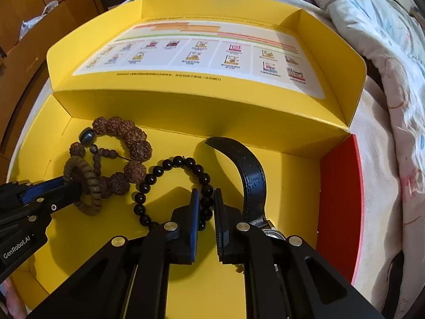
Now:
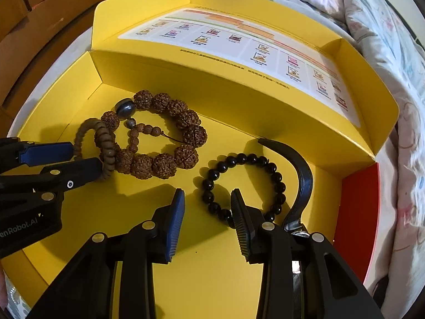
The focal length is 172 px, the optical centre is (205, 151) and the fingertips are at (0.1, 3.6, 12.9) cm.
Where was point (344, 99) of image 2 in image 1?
[301, 72]
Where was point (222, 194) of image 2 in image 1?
[171, 201]
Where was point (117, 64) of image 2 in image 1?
[75, 100]
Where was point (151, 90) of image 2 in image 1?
[105, 115]
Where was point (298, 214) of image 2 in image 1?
[258, 212]
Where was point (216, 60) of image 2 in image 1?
[146, 74]
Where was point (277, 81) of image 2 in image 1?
[207, 76]
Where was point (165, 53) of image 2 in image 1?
[105, 81]
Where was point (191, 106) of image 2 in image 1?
[140, 121]
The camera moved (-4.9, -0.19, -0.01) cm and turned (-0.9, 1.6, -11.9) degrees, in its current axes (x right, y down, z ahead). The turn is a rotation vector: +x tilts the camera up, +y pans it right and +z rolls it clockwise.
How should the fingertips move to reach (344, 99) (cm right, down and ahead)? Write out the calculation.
In image 1: (301, 72)
Lens distortion: too large to triangulate
Depth ~ 13.8 cm
Right of the camera ~ 15.4 cm
Down from the camera ~ -5.7 cm
Offset = (right, down, depth) - fingertips = (15.4, -5.7, 13.8) - (0.1, 3.6, 12.9) = (15.3, -9.3, 0.9) cm
Would the fingertips close on that exact spot? no
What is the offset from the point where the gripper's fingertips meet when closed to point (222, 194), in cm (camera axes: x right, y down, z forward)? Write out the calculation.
In image 1: (171, 201)
Lens distortion: small
With the camera's turn undone = (171, 201) rotated by (0.9, -1.6, 11.9) degrees = (157, 190)
Disparity in x = 157 - 222 = -65 px
Pixels from centre = 157 - 205 = -48 px
Depth = (focal length * move right - pixels from centre * move ahead) / disparity = (172 * (-4.9) - (-48) * (-0.01)) / (-65) = (-842.8 - 0.48) / (-65) = -843.28 / (-65) = 13.0 cm
Right of the camera ~ 1.3 cm
Down from the camera ~ 3.4 cm
Offset = (right, down, depth) - fingertips = (1.3, 3.4, 13.0) - (0.1, 3.6, 12.9) = (1.2, -0.2, 0.1) cm
Would the fingertips close on that exact spot? yes
